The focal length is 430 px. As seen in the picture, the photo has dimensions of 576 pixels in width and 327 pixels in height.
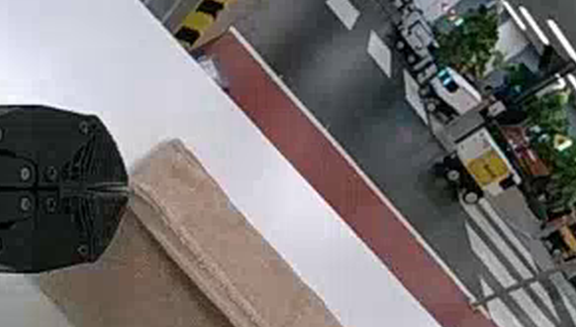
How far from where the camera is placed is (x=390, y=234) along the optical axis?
3021 mm

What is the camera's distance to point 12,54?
13.51 inches

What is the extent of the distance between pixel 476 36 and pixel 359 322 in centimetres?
930.1

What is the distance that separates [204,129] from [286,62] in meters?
3.107

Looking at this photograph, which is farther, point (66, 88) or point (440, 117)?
point (440, 117)

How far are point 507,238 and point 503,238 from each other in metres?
0.178

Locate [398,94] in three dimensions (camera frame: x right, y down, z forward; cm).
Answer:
(157.6, -98.4, 626.5)

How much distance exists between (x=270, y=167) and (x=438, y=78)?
7.288 metres

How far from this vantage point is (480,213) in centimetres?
559.4

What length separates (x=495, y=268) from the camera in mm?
4559

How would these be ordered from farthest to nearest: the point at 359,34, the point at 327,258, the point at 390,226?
1. the point at 359,34
2. the point at 390,226
3. the point at 327,258

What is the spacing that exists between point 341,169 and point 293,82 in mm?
812

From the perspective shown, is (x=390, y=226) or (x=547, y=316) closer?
(x=390, y=226)

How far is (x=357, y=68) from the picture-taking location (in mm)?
5282

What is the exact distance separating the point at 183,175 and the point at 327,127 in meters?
2.986

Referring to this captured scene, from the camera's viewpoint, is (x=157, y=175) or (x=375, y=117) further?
(x=375, y=117)

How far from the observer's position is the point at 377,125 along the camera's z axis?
4418mm

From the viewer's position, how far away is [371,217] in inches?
116.11

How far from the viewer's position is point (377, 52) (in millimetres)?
6997

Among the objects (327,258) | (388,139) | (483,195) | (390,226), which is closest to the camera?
(327,258)

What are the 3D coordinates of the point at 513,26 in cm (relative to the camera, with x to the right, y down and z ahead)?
(499.3, -302.1, 985.8)

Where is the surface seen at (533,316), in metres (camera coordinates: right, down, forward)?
(2.588, 1.612, 4.518)

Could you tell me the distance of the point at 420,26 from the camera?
30.775 ft
